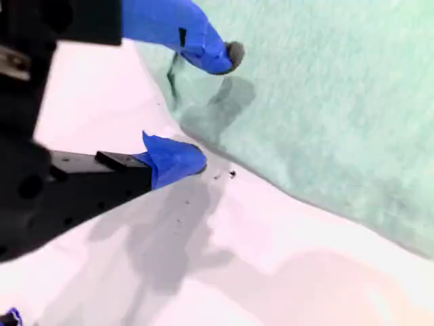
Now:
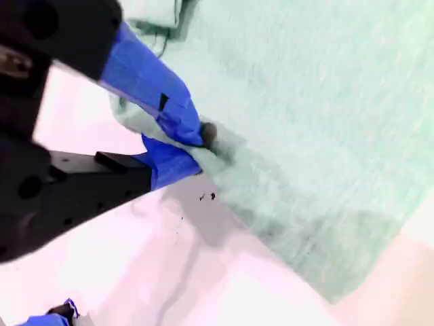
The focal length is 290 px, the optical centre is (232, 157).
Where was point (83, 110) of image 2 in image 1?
[61, 106]
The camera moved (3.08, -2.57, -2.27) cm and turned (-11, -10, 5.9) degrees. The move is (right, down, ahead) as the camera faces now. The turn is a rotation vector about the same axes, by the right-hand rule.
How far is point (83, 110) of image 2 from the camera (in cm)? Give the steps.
Same point in image 1: (61, 106)
Lens distortion: too large to triangulate
Depth by eye ~ 22.3 cm
